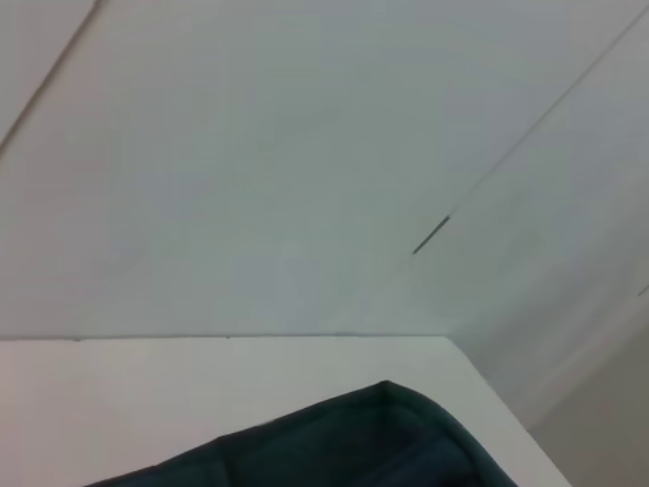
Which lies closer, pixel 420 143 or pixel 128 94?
pixel 128 94

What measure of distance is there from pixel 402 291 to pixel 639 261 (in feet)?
1.777

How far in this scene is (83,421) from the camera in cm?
43.4

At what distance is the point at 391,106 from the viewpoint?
46.9 cm

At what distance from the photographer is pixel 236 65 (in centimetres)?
37.5

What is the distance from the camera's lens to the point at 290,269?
1.824 ft

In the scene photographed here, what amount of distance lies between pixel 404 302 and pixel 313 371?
13.2 cm

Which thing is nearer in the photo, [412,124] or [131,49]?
[131,49]

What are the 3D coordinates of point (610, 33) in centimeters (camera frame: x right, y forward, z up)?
(19.7, 55.1, 14.5)

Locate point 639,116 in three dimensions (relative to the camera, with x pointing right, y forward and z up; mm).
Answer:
(274, 695, 110)

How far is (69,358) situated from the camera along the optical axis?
1.516 ft

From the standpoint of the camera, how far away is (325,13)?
380 mm

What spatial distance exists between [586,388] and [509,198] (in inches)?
42.28

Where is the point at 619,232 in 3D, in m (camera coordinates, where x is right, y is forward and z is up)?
(0.345, 0.935, 0.012)

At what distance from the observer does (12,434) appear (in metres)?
0.397

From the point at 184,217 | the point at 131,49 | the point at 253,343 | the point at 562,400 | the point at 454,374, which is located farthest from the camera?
the point at 562,400

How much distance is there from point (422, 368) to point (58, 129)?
51.0 centimetres

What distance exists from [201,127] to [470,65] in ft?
0.593

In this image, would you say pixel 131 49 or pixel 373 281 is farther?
pixel 373 281

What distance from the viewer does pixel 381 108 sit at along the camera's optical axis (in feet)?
1.530

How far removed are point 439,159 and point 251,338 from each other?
194 mm

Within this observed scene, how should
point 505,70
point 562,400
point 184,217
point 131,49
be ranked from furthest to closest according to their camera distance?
point 562,400, point 505,70, point 184,217, point 131,49

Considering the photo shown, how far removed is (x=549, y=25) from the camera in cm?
49.8
